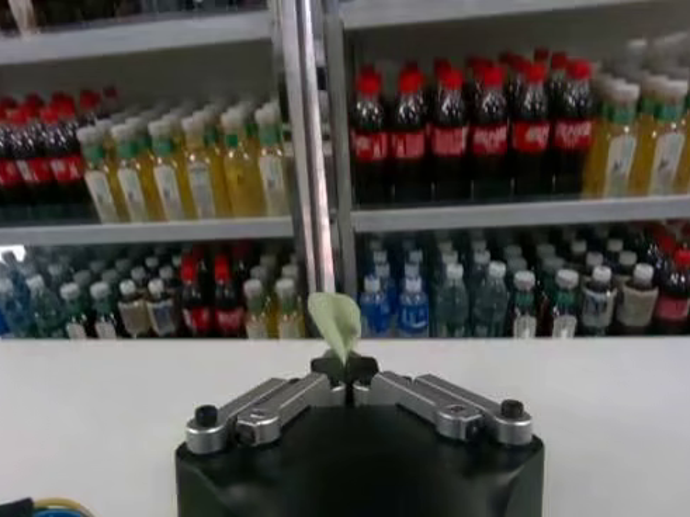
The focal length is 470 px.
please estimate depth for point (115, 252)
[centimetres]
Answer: 121
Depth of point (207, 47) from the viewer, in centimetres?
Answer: 111
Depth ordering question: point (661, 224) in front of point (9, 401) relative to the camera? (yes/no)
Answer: no
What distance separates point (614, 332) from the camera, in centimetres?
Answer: 95
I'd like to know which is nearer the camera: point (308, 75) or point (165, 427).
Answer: point (165, 427)
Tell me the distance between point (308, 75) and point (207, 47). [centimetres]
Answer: 55
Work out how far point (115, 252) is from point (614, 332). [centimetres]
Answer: 119
